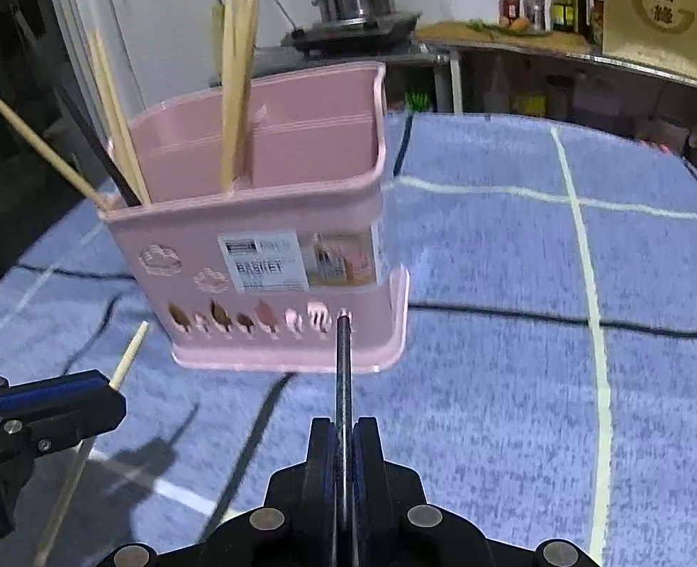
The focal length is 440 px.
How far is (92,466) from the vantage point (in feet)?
0.665

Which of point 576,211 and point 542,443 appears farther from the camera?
point 576,211

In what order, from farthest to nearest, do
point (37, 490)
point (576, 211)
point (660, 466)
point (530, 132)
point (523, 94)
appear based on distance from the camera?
point (523, 94)
point (530, 132)
point (576, 211)
point (37, 490)
point (660, 466)

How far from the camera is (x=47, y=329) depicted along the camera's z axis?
30.6 centimetres

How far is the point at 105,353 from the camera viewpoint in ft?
0.885

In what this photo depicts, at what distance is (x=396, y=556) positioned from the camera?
6.8 cm

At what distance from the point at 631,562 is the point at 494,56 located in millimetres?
1339

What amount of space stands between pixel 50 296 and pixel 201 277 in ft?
0.823

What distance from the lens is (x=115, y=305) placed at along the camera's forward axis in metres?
0.310

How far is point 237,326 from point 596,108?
4.432 feet

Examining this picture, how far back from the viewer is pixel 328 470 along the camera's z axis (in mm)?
95

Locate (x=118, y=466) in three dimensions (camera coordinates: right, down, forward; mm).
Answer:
(-128, 99, 202)

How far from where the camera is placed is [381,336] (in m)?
0.227

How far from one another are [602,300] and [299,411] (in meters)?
0.195

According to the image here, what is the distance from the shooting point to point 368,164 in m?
0.209

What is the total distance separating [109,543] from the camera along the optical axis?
166 mm

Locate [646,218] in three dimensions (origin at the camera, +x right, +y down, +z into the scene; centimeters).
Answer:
(25.3, -6.1, 30.6)

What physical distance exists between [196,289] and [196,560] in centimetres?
16.7

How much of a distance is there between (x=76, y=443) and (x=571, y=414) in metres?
0.215

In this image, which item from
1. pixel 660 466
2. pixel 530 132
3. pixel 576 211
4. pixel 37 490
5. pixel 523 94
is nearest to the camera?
pixel 660 466

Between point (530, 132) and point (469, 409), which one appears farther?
point (530, 132)

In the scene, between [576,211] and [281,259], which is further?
[576,211]

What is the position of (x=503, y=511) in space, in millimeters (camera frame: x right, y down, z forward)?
(66, 94, 158)
